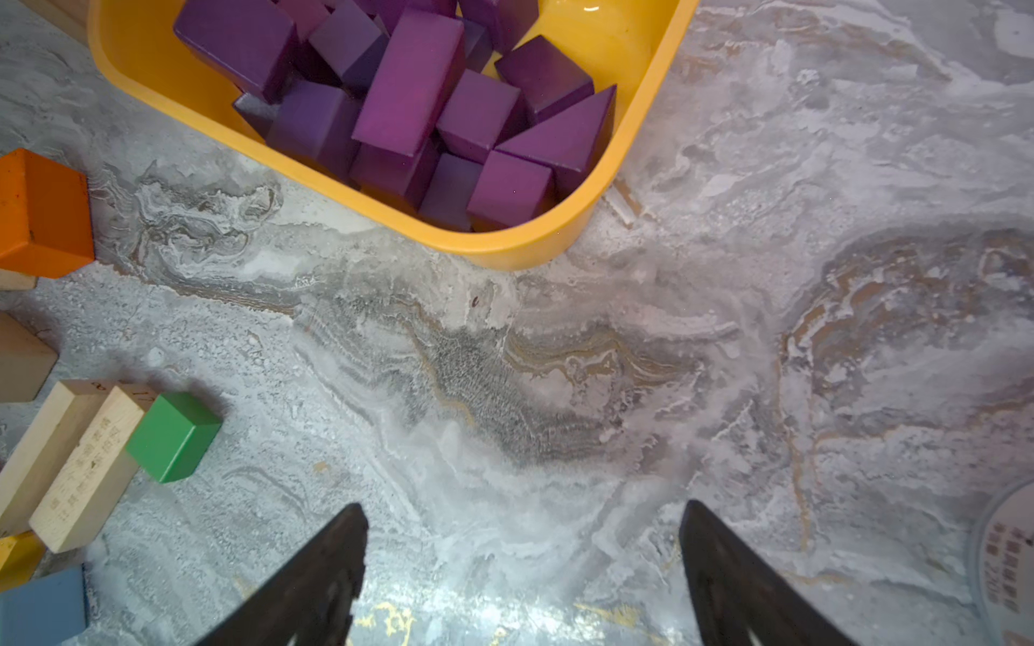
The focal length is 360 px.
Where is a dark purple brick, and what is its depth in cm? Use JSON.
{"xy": [421, 68], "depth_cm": 15.8}
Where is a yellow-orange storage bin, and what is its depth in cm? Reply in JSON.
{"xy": [619, 36], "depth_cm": 18.5}
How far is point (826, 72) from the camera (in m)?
0.17
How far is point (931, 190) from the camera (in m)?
0.16
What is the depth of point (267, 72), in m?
0.15
